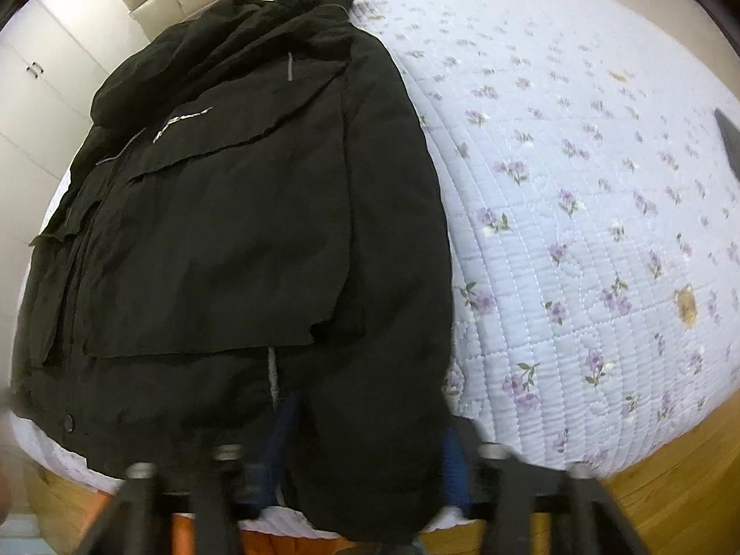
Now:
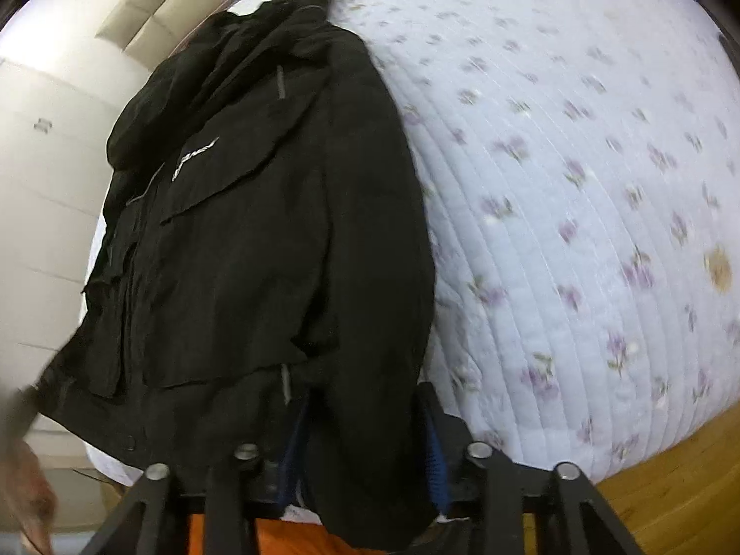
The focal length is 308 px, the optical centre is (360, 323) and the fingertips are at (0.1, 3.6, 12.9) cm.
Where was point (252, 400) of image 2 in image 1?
[215, 385]
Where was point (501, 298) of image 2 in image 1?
[491, 305]
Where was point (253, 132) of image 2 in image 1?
[252, 107]
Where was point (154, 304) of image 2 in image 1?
[107, 266]
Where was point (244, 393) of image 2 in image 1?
[206, 375]
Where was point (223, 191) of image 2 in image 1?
[206, 155]
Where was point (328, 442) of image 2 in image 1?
[304, 439]
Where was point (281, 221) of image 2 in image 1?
[272, 200]
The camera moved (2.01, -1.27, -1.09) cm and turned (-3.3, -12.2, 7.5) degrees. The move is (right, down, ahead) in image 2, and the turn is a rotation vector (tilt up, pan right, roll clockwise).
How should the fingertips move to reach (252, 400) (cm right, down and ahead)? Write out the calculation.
In image 1: (215, 385)
Lens distortion: too large to triangulate
Depth by eye: about 15.1 cm
Right of the camera: about -5.7 cm
Down from the camera: about 4.1 cm
From the fingertips = (right, down, depth) - fingertips = (-5.7, 4.1, 15.1) - (0.1, 3.6, 12.9) = (-5.8, 0.5, 2.2) cm
If I closed now, would that point be between the fingertips? no
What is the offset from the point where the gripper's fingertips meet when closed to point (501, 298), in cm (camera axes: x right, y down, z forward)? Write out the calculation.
In image 1: (491, 305)
Lens distortion: small
Without the rotation = (491, 305) rotated by (3.3, 12.2, -7.5) degrees = (573, 260)
Parallax in x = 573 - 501 = 72 px
Pixels from centre = 573 - 360 = 213 px
Depth = (focal length * move right - pixels from centre * move ahead) / parallax = (308 * 2.01 - 213 * (-1.09)) / 72 = (619.08 - (-232.17)) / 72 = 851.25 / 72 = 11.8 cm
Right of the camera: about 5.9 cm
Down from the camera: about -1.0 cm
From the fingertips = (right, down, depth) - fingertips = (5.9, -1.0, 11.8) - (0.1, 3.6, 12.9) = (5.8, -4.6, -1.1) cm
If I closed now, would that point be between the fingertips? no
